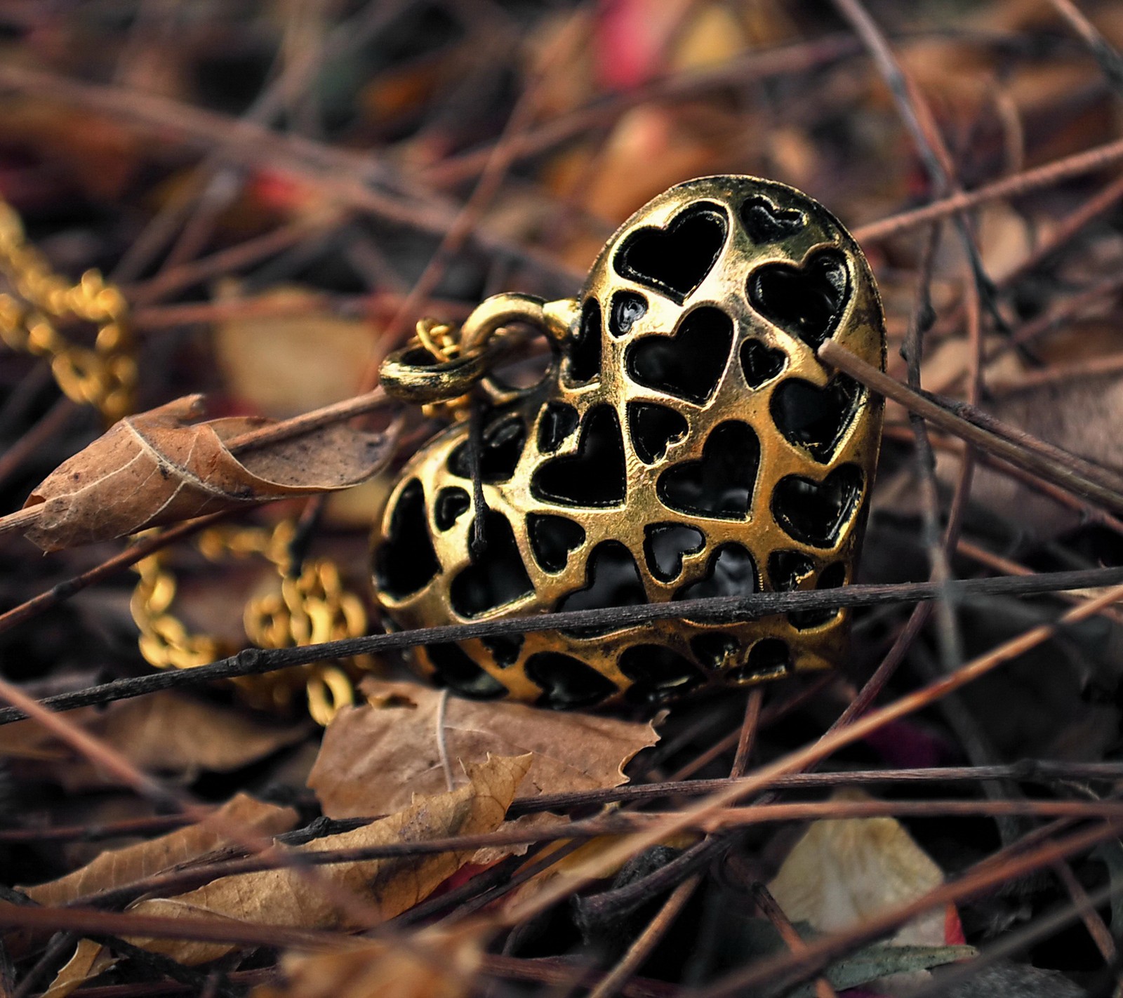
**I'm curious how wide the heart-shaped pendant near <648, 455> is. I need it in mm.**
Just about 30 mm.

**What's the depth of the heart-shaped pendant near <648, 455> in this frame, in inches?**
Estimated at 3.0 in.

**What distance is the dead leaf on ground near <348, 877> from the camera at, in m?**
Around 0.071 m.

